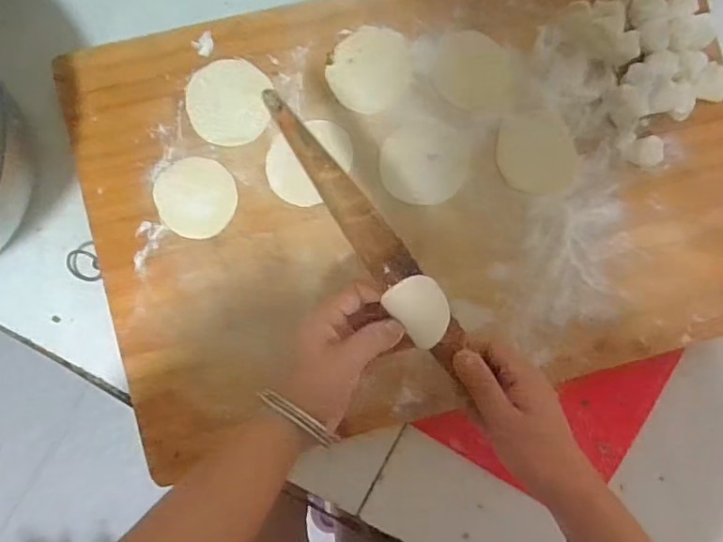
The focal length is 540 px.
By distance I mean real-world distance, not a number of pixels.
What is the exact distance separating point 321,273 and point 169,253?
127 millimetres

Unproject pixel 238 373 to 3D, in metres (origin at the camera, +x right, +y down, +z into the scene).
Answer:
(-0.103, 0.086, 0.456)

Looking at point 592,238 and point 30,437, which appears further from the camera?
point 30,437

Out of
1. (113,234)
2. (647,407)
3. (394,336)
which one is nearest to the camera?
(394,336)

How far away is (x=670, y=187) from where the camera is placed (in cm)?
48.0

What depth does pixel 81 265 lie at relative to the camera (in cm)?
46.9

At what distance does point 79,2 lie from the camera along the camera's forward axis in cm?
47.8

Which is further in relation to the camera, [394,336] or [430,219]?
[430,219]

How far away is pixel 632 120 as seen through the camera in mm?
473

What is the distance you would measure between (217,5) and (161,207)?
0.669 ft

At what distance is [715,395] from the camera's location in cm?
50.8

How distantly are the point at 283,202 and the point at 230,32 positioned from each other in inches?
5.94

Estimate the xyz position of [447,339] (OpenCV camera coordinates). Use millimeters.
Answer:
(59, 48, 376)

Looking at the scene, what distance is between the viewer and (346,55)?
46.7 cm

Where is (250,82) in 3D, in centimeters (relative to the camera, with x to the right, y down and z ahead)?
(-9.3, -15.9, 45.5)

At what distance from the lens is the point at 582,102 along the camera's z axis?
0.477 metres

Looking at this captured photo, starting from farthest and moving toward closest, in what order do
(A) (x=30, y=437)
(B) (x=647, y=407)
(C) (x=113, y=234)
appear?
(A) (x=30, y=437) → (B) (x=647, y=407) → (C) (x=113, y=234)

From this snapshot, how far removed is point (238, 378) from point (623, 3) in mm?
461

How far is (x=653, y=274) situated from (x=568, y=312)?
8.5 cm

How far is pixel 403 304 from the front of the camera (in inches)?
14.35

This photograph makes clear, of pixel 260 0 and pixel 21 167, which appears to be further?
pixel 260 0

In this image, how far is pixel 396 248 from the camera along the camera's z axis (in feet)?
1.187

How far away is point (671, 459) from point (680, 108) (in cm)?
31.8
